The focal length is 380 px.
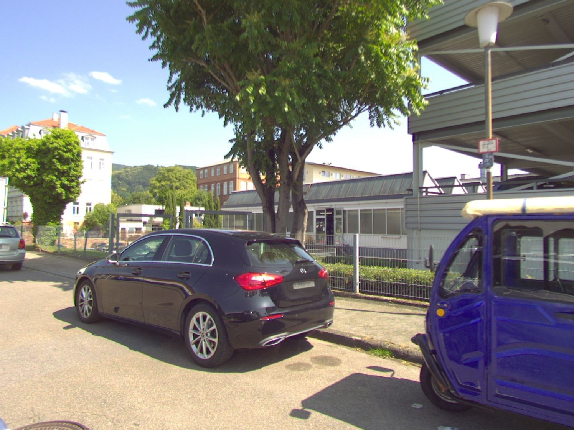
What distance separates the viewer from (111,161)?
64.5m

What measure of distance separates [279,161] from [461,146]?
704cm

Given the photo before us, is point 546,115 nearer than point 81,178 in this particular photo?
Yes

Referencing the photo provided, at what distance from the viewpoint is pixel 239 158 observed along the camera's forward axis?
1176 centimetres

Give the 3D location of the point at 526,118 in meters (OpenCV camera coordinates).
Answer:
(6.56, -2.57, 10.69)

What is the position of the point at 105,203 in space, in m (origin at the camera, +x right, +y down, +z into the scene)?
(-30.60, -1.94, 63.67)

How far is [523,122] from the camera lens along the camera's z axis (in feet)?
35.4

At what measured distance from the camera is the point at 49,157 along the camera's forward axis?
16841mm

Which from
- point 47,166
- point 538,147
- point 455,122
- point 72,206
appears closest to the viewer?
point 455,122

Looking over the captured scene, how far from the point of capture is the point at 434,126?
12.5 metres

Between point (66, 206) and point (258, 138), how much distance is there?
12784 mm

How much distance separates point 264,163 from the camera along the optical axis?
1113 centimetres

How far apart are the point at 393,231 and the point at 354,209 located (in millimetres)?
3866

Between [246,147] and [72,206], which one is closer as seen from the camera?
[246,147]

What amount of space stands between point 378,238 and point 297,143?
2166 centimetres

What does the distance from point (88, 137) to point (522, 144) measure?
218 feet

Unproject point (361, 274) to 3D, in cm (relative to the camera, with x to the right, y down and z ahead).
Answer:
(158, 124, 826)

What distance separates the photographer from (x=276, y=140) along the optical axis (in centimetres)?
1070

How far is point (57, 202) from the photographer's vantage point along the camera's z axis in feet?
57.5

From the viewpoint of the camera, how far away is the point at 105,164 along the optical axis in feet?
209

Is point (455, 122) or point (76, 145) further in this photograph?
point (76, 145)

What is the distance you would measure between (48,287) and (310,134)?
815cm

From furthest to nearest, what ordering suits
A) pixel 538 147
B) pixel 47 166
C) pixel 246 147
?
pixel 47 166 → pixel 538 147 → pixel 246 147
